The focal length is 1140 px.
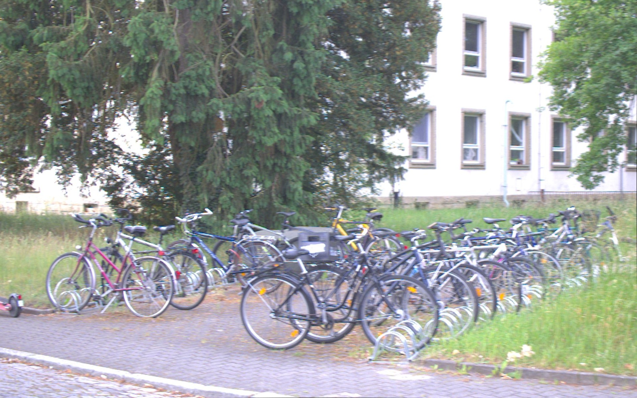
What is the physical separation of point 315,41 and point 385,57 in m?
4.74

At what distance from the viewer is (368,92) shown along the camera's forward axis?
2190 cm

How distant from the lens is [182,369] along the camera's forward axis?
32.4 feet

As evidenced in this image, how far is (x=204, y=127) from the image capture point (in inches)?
731

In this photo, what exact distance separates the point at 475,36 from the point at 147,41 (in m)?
26.2

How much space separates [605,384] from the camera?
8622 mm

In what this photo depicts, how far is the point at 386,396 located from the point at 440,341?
1.16 meters

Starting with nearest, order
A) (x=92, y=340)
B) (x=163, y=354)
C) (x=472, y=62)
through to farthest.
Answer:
1. (x=163, y=354)
2. (x=92, y=340)
3. (x=472, y=62)

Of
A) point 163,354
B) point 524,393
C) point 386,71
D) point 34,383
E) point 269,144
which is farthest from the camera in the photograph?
point 386,71

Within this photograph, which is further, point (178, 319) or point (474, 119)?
point (474, 119)

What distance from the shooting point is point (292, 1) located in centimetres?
1973

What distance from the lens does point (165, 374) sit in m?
9.53

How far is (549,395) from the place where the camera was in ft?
27.8

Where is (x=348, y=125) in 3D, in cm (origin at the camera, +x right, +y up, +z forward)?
(67, 144, 2370)

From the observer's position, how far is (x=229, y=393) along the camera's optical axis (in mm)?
8832

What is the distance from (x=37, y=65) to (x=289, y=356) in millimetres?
9978

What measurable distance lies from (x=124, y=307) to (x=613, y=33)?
1860cm

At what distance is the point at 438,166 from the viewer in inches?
1609

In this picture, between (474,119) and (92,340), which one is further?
(474,119)

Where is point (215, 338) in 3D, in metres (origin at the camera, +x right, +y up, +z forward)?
(-1.01, -1.43, 11.41)

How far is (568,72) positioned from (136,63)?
1665cm

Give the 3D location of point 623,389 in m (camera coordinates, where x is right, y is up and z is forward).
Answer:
(2.30, -1.45, 8.51)
